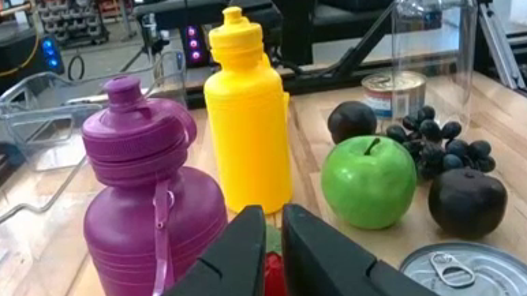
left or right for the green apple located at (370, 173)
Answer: right
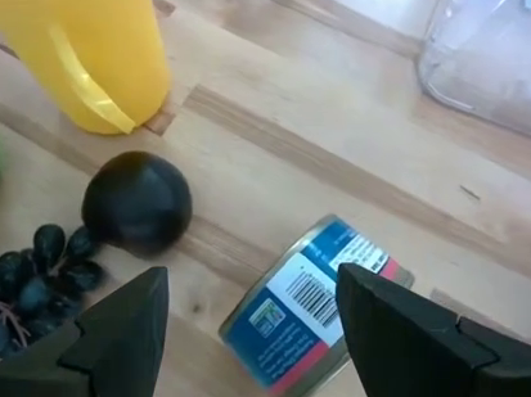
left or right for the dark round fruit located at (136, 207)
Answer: left
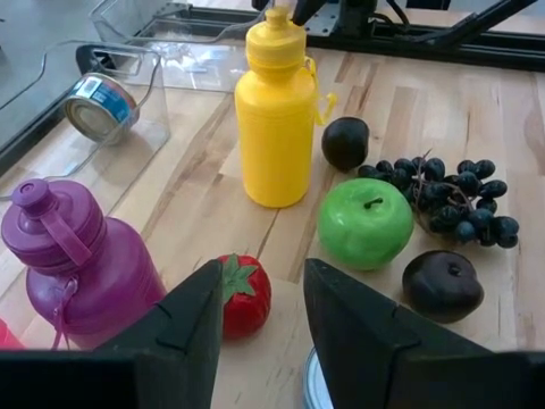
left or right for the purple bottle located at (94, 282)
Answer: left
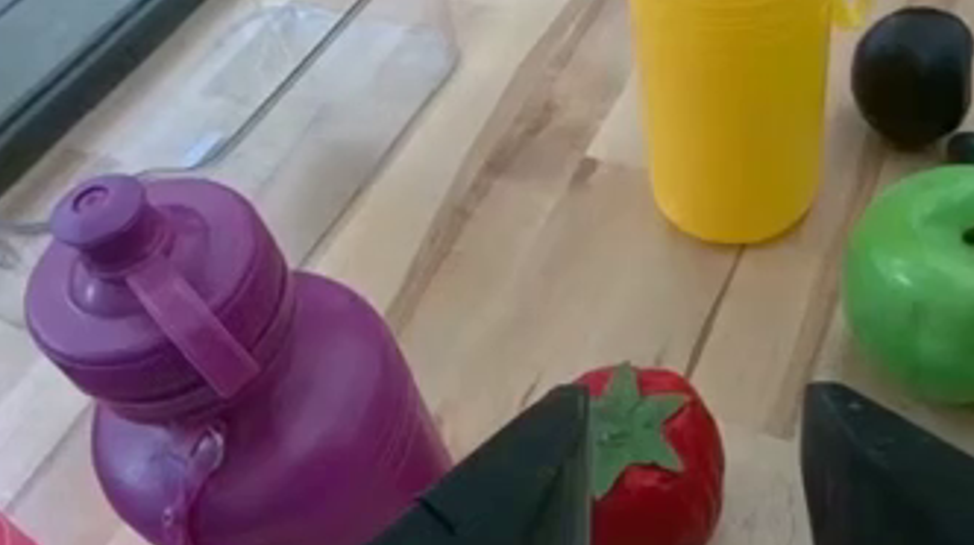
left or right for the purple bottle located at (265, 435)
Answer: left
